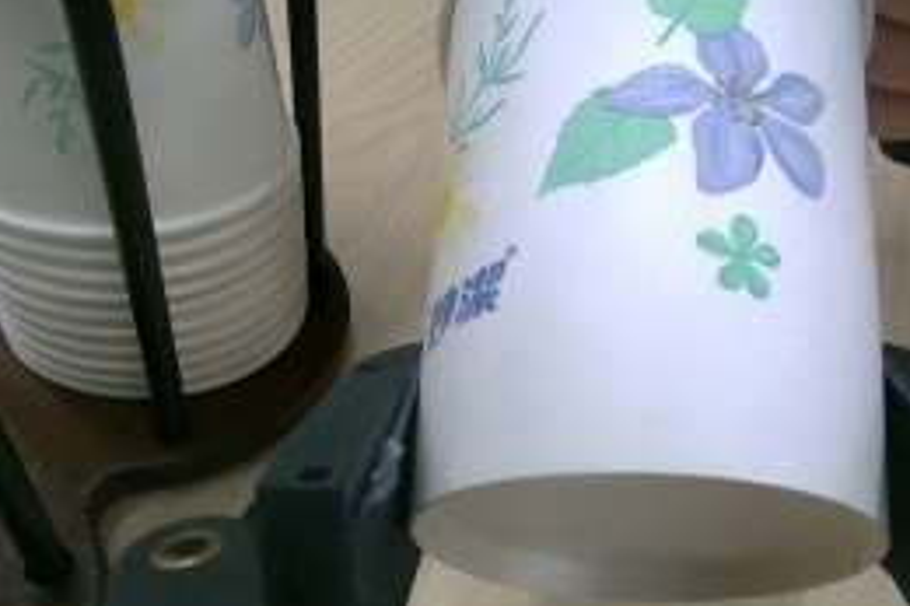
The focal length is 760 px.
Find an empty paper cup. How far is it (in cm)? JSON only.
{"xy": [652, 260], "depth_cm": 6.7}
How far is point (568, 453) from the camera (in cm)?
6.3
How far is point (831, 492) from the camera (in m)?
0.064
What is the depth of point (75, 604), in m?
0.149
